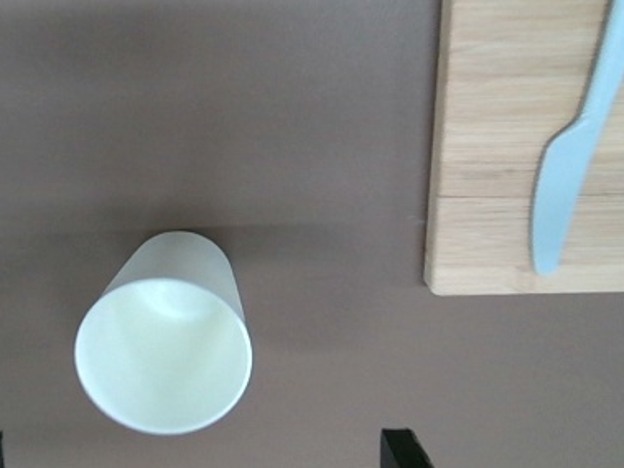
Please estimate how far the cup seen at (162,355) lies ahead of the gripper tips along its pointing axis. 14.9 cm.
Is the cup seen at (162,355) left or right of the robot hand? Left.
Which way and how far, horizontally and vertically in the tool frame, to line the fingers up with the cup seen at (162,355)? 2.3 cm to the left, 3.0 cm down.
